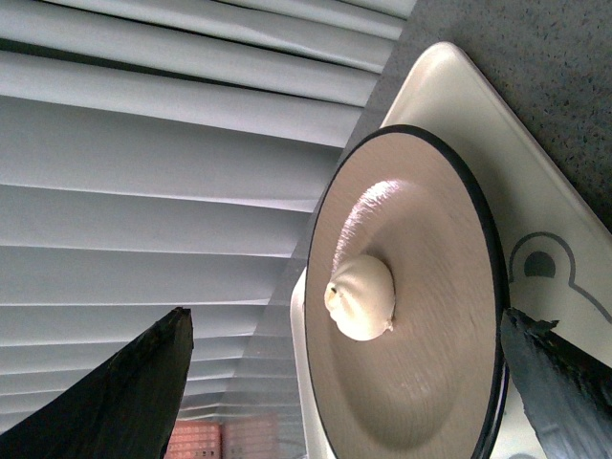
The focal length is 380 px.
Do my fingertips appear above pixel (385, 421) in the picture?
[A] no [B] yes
[B] yes
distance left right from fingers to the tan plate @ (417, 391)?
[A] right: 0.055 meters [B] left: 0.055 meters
[A] right: 0.055 meters
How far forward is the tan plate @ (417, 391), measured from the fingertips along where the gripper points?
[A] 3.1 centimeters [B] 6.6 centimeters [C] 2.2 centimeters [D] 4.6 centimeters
[B] 6.6 centimeters
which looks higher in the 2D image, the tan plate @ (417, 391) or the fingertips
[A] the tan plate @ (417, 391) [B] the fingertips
[B] the fingertips
